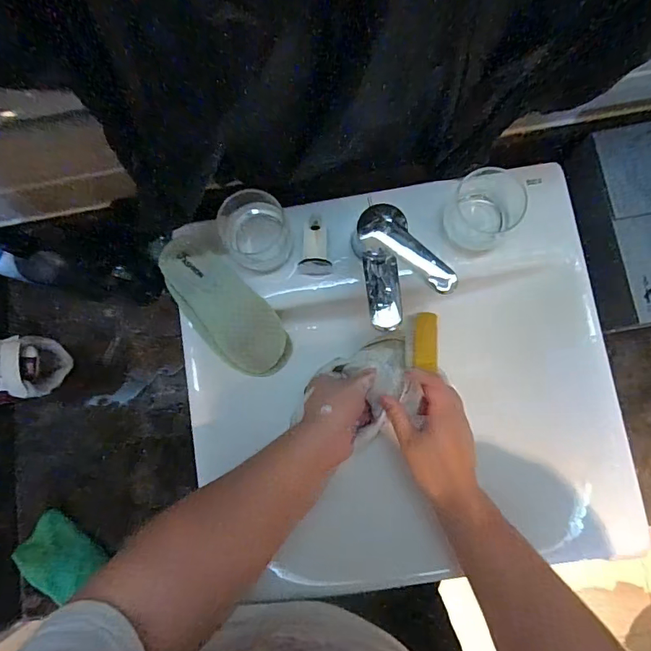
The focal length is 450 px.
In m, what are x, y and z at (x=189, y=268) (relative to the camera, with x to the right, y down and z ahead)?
(-0.155, -0.064, 0.510)

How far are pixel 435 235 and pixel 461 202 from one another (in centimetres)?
4.8

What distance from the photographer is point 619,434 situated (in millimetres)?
486

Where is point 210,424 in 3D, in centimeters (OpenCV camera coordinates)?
(-13.3, 11.5, 52.1)

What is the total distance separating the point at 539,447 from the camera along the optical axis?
529 millimetres

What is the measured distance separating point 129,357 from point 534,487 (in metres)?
0.58

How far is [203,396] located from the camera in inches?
20.47

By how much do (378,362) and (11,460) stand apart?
0.51m

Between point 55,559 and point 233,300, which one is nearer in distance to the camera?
point 233,300

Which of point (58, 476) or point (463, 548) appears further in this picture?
point (58, 476)

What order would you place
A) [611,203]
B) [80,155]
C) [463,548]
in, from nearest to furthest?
[463,548], [611,203], [80,155]

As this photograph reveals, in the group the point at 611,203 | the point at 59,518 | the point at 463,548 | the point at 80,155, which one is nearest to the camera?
the point at 463,548

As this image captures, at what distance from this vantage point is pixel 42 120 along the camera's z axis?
1.732 feet

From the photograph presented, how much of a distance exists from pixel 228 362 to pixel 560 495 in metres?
0.41

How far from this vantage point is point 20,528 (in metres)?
0.61

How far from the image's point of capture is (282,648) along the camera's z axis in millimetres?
278

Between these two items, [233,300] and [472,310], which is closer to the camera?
[233,300]

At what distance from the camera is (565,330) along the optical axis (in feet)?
1.71

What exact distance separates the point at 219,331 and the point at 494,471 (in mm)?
372

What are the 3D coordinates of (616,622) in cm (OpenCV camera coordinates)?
(82.4, 84.0, 127.2)

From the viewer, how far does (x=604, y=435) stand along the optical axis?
0.49 metres

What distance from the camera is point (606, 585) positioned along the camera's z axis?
1.30 meters

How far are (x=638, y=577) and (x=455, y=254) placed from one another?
1324mm
